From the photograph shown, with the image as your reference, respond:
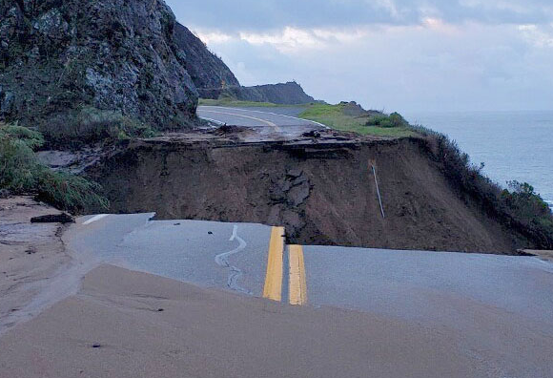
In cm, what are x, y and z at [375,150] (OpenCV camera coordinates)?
(300, -117, 2355)

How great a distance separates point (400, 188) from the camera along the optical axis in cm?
2312

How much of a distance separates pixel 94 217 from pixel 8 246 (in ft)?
11.4

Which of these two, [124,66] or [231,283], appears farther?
[124,66]

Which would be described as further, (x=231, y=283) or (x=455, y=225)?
(x=455, y=225)

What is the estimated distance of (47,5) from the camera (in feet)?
93.0

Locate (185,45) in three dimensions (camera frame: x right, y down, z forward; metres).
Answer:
(-7.78, -12.23, 66.09)

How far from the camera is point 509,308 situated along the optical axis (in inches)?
282

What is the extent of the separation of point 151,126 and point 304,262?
18.4 meters

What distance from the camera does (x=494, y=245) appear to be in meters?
23.6

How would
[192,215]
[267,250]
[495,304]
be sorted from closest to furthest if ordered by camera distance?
[495,304] < [267,250] < [192,215]

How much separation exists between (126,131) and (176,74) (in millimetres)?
8192

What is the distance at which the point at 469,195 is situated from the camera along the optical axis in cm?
2633

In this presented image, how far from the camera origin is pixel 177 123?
92.8ft

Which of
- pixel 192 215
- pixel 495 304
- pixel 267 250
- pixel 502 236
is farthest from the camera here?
pixel 502 236

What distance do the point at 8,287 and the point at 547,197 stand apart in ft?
157

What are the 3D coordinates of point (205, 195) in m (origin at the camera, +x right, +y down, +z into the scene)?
(-1.88, 0.17, 20.34)

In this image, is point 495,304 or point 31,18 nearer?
point 495,304

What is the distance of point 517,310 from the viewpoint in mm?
7099

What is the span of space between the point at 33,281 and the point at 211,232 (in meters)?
3.97

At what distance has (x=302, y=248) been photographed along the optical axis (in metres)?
10.0

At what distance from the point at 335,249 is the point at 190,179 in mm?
11277

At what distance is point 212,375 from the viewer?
4863 millimetres
